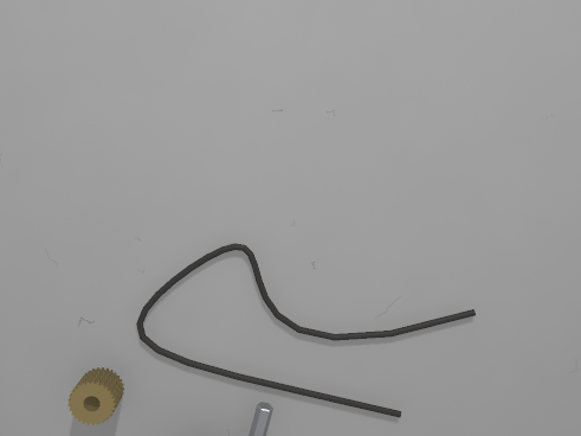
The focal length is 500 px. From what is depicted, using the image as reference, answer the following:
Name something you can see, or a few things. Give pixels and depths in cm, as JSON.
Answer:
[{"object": "gear", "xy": [99, 388], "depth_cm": 26.9}]

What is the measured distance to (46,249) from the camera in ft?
0.897

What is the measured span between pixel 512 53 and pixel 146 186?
0.210 m

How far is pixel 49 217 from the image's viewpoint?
27.1cm

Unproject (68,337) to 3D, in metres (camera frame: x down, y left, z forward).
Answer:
(0.067, 0.125, 0.282)

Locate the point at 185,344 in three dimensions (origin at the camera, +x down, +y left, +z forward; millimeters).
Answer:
(71, 60, 286)

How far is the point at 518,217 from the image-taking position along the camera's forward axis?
284 mm

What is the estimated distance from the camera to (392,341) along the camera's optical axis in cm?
29.2

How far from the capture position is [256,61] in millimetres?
263

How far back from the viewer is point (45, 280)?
0.276 meters

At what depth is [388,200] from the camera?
279mm

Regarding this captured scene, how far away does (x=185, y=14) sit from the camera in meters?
0.258

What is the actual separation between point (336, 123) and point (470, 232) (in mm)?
97

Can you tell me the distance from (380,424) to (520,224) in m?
0.141

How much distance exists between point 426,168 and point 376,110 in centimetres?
4.2
